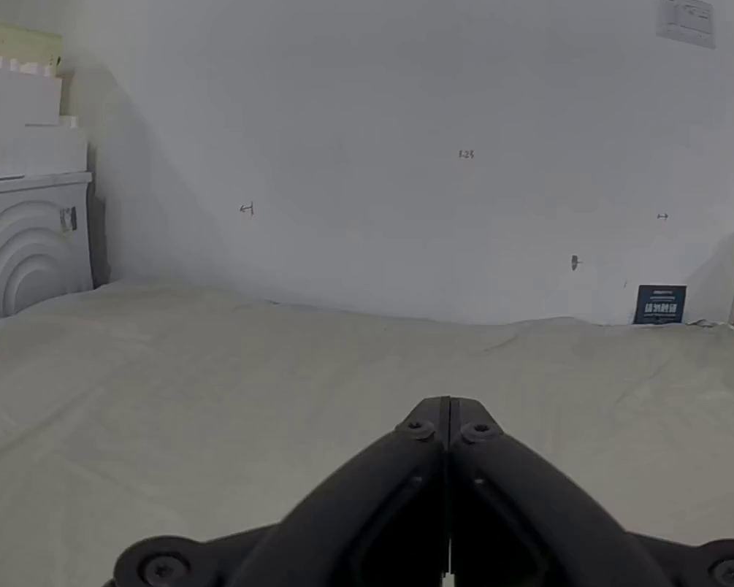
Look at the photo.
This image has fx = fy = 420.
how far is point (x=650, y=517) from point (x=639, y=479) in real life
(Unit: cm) 7.7cm
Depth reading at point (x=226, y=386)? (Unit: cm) 74.0cm
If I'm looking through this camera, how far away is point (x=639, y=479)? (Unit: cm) 47.1cm
